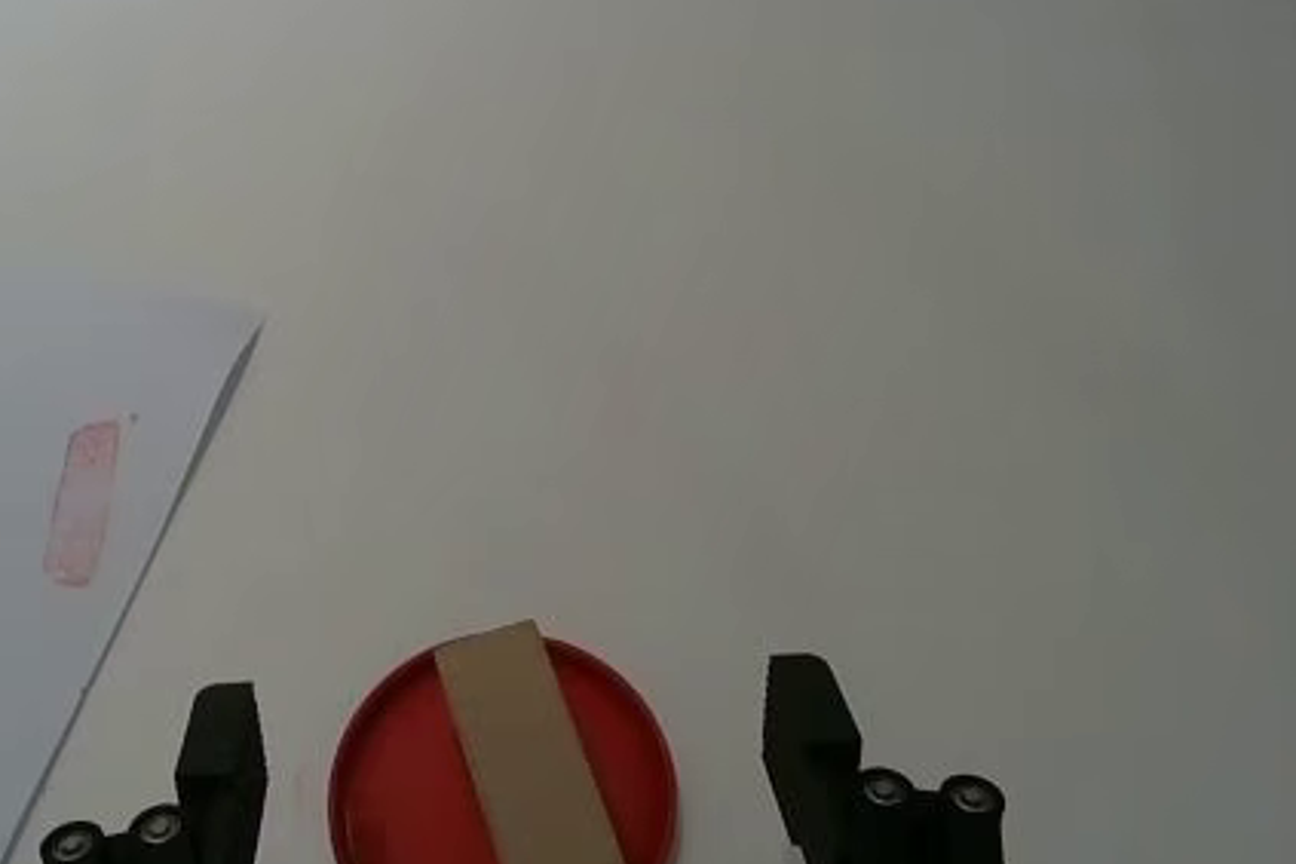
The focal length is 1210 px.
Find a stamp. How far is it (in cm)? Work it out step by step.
Location: (531, 779)
Endpoints: (480, 803), (588, 769)
Apparent size = √((588 - 480)² + (803 - 769)²) = 113 px
Physical size ≈ 1.7 cm
Distance from the camera = focal length × physical size / apparent size = 1210 × 1.7 / 113 = 18.2 cm
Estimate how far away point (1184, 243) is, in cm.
30.3
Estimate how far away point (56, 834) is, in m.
0.148
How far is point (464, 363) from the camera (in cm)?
29.4
